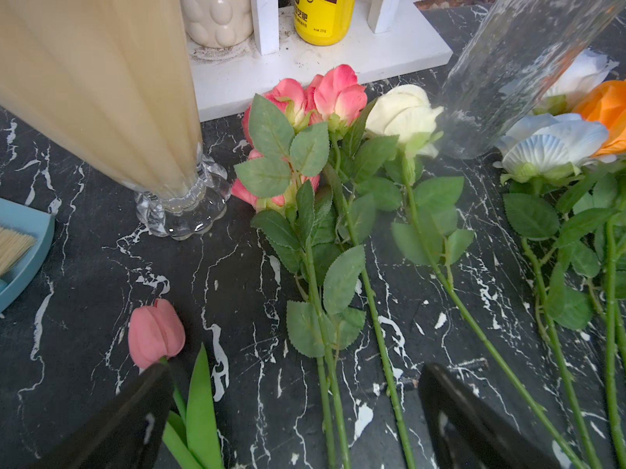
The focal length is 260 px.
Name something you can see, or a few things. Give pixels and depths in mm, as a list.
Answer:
- pink tulip (156, 333): 182 mm

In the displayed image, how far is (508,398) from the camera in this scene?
0.710ft

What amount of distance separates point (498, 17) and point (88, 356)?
408 mm

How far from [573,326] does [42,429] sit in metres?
0.422

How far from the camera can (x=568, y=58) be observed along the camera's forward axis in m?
0.212

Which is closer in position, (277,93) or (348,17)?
(277,93)

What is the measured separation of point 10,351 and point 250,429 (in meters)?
0.197

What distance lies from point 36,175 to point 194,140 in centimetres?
21.1

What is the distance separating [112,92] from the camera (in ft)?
0.365

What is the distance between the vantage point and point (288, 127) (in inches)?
9.44

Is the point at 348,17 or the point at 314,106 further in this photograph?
the point at 348,17

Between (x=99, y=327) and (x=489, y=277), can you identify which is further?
(x=489, y=277)

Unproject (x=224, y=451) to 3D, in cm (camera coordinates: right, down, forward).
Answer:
(-6.4, 14.5, 18.7)

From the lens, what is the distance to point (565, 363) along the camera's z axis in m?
0.231

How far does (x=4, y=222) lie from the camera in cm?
22.7

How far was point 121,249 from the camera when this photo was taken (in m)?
0.232

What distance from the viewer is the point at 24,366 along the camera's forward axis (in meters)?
0.192

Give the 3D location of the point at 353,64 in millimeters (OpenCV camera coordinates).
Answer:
(50, -202, 332)
